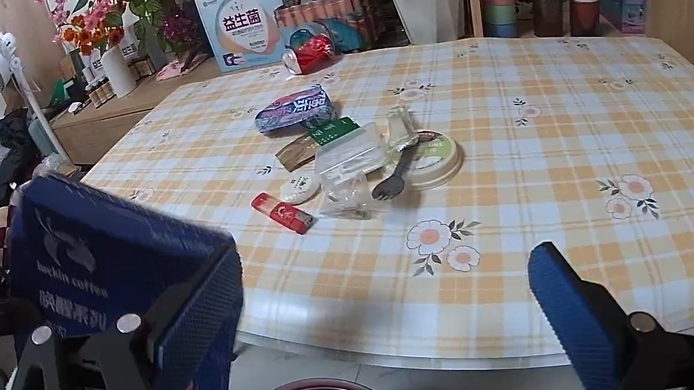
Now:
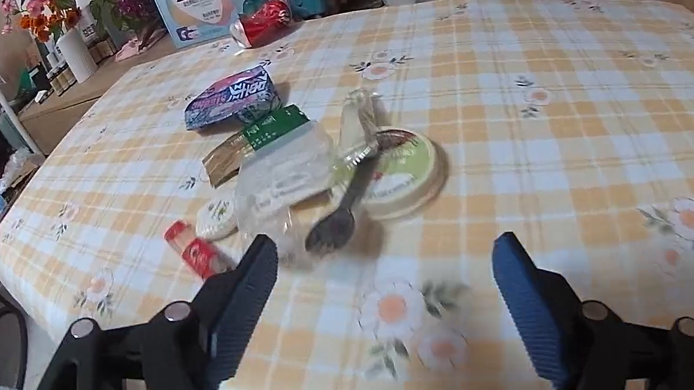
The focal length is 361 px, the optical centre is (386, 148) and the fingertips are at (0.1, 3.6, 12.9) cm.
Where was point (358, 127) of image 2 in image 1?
[402, 128]
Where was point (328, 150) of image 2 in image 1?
[380, 143]
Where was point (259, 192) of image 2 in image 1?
[330, 172]
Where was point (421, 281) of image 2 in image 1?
[447, 220]
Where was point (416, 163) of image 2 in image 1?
[443, 151]
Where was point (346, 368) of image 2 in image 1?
[400, 272]
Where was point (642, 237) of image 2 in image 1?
[598, 196]
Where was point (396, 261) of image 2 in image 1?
[430, 210]
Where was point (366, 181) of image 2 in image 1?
[409, 161]
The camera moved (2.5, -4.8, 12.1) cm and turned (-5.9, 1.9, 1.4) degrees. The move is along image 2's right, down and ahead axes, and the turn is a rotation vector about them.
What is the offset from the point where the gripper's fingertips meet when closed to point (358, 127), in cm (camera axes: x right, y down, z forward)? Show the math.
Match in image 1: (402, 128)
Lens distortion: small
Without the rotation = (402, 128) rotated by (5.9, -1.9, -1.4) degrees = (389, 90)
Shift in y = 90 - 127 = -37 px
Pixels from centre = 90 - 148 = -58 px
Depth = (focal length * move down - pixels from centre * move ahead) / shift = (361 * (-4.8) - (-58) * 12.1) / (-37) = (-1732.8 - (-701.8)) / (-37) = -1031 / (-37) = 27.9 cm
Right of the camera = (x - centre x) * depth / focal length = (358 - 386) * 27.9 / 361 = -2.2 cm
Down from the camera = (y - centre y) * depth / focal length = (127 - 148) * 27.9 / 361 = -1.6 cm
Offset = (right, down, depth) - fingertips = (-2.2, -1.6, 27.9) - (0.1, 3.6, 12.9) = (-2.3, -5.2, 15.0) cm
Between the fingers? no
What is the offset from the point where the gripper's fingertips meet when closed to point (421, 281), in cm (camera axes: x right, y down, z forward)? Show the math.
Match in image 1: (447, 220)
Lens distortion: small
Without the rotation = (447, 220) rotated by (5.9, -1.9, -1.4) degrees = (435, 180)
Shift in y = 180 - 281 = -101 px
Pixels from centre = 180 - 148 = 32 px
Depth = (focal length * move down - pixels from centre * move ahead) / shift = (361 * (-4.8) - 32 * 12.1) / (-101) = (-1732.8 - 387.2) / (-101) = -2120 / (-101) = 21.0 cm
Right of the camera: about 2.1 cm
Down from the camera: about 8.2 cm
Offset = (right, down, depth) - fingertips = (2.1, 8.2, 21.0) - (0.1, 3.6, 12.9) = (2.0, 4.6, 8.1) cm
Between the fingers? no
